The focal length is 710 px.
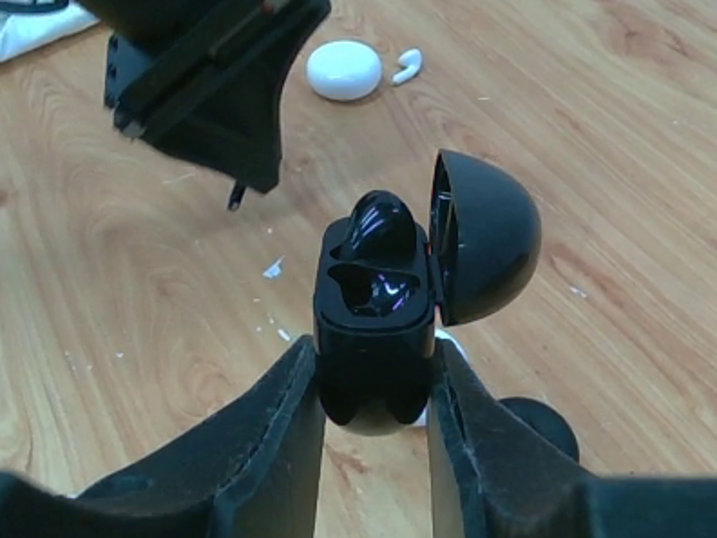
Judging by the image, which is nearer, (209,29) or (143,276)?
(209,29)

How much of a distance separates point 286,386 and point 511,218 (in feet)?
0.149

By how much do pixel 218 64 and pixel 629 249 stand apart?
0.236 metres

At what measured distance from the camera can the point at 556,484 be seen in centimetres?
7.4

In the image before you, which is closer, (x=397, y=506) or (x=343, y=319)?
(x=343, y=319)

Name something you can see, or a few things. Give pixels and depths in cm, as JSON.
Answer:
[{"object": "black charging case", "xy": [373, 319], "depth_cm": 11.6}]

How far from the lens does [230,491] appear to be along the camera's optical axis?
74 mm

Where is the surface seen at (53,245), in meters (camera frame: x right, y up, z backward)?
(-0.165, 0.013, -0.393)

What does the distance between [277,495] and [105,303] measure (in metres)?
0.300

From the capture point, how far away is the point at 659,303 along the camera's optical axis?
35.3 centimetres

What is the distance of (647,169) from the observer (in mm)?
416

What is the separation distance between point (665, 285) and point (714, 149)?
12.3 centimetres

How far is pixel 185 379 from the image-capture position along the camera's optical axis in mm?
337

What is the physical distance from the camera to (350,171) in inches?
16.64

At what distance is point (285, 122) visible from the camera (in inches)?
17.83

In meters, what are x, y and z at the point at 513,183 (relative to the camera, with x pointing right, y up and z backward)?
(0.027, 0.015, -0.121)

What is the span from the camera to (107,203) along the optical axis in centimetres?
41.3

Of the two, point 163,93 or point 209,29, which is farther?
point 163,93
